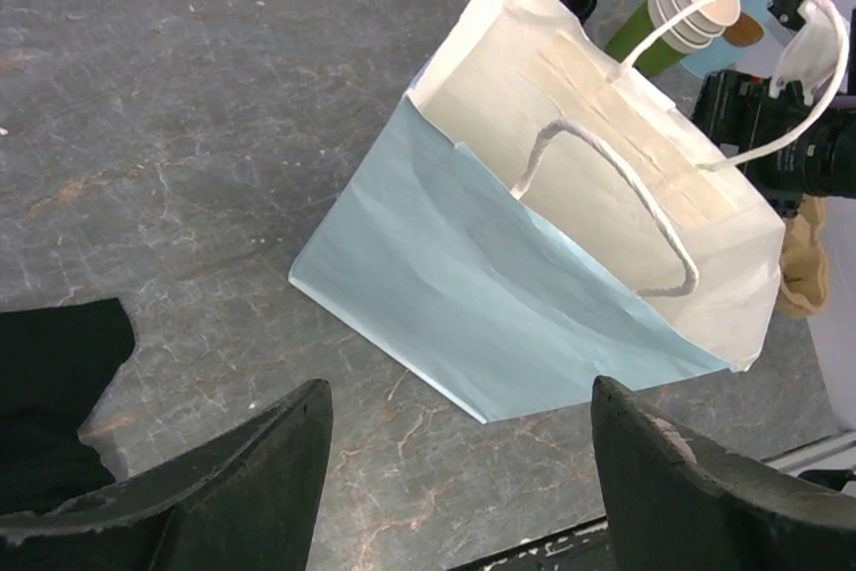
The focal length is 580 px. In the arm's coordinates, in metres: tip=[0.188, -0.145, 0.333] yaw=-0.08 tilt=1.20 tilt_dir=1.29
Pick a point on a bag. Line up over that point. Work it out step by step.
Bag: pixel (562, 286)
Spot straight below the gripper: (265, 449)
Gap right in the image ≈ 0.102 m
Gap up in the image ≈ 0.070 m
Image right, in the arm's axes = (cos(yaw), sin(yaw)) = (cos(-0.08), sin(-0.08)) = (0.997, -0.080)
Image up, in the arm's axes = (-sin(yaw), cos(yaw)) = (0.080, 0.997)
Move = gap right · image right + gap up · image up = 0.102 · (0.997, -0.080) + 0.070 · (0.080, 0.997) = (0.107, 0.062) m
Goal = tip + move = (0.188, -0.145) + (0.107, 0.062) = (0.295, -0.083) m
Length of the move = √(0.107² + 0.062²) = 0.124 m
Already lined up (within 0.02 m)? 0.124 ≥ 0.02, so no
